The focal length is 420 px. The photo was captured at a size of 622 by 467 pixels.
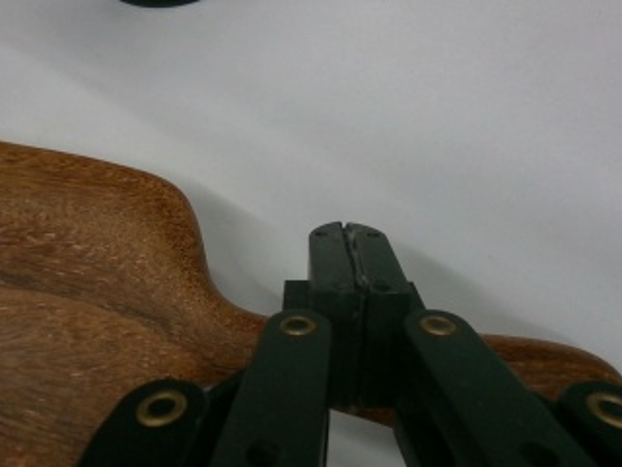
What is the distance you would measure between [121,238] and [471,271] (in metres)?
0.098

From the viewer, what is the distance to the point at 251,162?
0.481 ft

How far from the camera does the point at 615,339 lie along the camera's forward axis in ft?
0.379

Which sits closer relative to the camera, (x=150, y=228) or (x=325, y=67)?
(x=150, y=228)

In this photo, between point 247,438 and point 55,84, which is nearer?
point 247,438

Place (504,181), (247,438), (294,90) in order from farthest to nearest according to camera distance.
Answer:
(294,90) → (504,181) → (247,438)

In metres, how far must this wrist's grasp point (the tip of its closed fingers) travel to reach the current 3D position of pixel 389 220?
0.029

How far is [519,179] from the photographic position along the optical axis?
0.135 m

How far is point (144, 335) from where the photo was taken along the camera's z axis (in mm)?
101

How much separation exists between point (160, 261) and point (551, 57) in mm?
150

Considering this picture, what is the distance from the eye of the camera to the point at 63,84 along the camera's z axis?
167 millimetres

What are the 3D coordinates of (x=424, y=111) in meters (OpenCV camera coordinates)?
(0.040, -0.043, 0.148)

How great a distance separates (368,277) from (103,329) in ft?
0.228

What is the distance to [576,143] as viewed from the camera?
0.138 m

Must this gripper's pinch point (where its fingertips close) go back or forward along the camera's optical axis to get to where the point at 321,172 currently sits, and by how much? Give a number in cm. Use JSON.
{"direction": "forward", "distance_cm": 3.0}

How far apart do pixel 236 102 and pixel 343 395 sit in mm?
116

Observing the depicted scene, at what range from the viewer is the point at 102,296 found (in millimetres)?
107

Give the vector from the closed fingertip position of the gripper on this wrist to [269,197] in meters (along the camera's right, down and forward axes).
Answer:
(-0.022, -0.018, 0.029)

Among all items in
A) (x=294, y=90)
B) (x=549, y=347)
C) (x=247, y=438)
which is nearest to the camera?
(x=247, y=438)

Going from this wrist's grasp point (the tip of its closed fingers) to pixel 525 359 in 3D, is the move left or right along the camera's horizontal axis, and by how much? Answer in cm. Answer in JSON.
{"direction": "right", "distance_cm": 3.8}

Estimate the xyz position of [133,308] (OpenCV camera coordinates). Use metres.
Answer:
(-0.044, 0.018, 0.104)

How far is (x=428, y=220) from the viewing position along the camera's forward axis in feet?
0.436

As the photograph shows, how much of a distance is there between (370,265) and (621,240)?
0.298 feet

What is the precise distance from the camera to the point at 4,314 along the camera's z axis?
11.3 centimetres

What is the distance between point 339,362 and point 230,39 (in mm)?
141

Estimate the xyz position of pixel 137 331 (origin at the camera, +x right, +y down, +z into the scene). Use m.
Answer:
(-0.042, 0.024, 0.102)
